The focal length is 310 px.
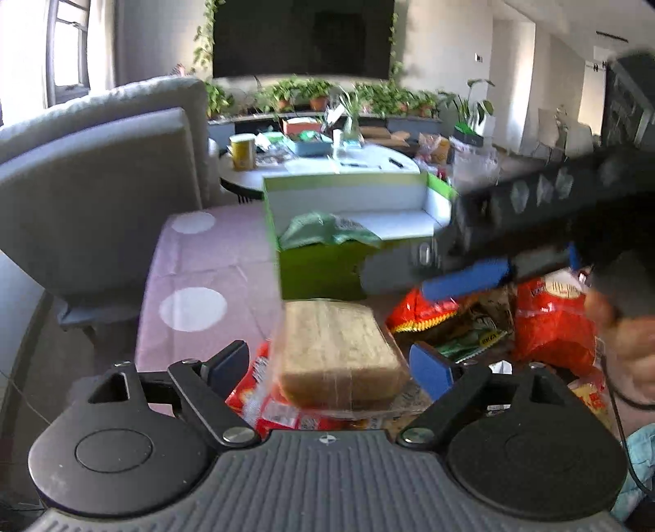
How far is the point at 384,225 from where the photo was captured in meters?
0.45

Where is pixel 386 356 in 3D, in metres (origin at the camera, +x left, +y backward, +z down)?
(-0.036, -0.180, 0.049)

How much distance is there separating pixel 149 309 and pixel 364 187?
34.6 cm

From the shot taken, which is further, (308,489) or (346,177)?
(346,177)

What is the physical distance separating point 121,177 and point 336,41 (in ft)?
8.06

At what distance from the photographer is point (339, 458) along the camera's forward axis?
0.05 m

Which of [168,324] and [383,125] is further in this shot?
[383,125]

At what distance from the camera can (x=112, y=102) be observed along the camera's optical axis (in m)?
0.40

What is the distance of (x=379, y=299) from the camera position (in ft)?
1.04

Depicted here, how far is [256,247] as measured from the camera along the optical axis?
38.7cm

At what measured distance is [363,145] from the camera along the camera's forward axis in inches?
51.02

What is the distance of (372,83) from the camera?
2.38 m

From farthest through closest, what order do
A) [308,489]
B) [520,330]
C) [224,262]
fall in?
[224,262] > [520,330] > [308,489]

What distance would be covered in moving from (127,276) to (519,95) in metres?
4.55

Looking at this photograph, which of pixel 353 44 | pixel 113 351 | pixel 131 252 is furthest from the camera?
pixel 353 44

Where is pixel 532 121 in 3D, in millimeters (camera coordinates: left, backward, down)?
(-2856, -3169, -2130)

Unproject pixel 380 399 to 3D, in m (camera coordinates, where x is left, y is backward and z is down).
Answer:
(-0.032, -0.177, 0.077)

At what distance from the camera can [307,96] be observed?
86.30 inches

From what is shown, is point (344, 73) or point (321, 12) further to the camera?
point (344, 73)

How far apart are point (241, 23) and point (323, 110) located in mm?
1034

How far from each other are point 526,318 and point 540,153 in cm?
470.6

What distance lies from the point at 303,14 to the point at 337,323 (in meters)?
2.67

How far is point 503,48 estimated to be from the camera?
256.8cm
